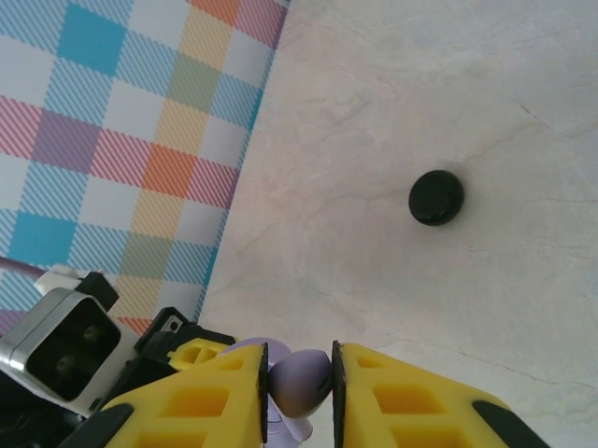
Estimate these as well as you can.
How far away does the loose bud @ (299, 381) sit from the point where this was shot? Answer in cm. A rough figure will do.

8 cm.

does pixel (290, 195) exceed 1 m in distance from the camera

Nope.

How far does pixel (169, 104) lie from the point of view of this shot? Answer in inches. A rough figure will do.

27 in.

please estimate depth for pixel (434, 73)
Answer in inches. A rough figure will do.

14 in.

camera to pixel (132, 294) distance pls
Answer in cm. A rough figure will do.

73 cm.

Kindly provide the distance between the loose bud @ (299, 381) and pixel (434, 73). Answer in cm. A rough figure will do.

36 cm.

